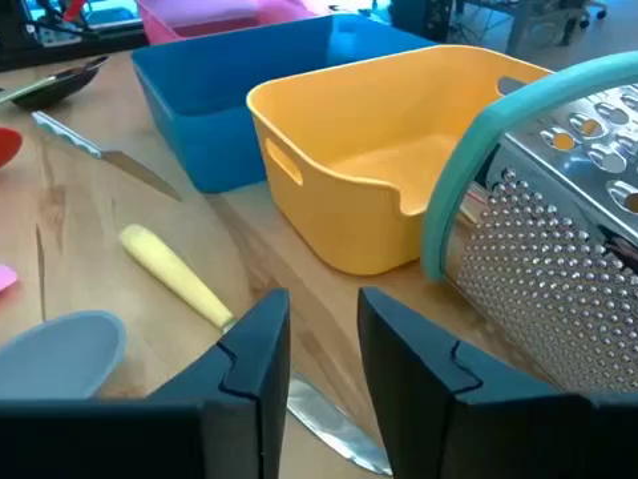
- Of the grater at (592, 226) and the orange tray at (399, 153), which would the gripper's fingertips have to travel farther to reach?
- the orange tray
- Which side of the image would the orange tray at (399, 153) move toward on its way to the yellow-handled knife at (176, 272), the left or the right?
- left
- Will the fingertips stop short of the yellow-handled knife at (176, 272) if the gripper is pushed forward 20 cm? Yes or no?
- no
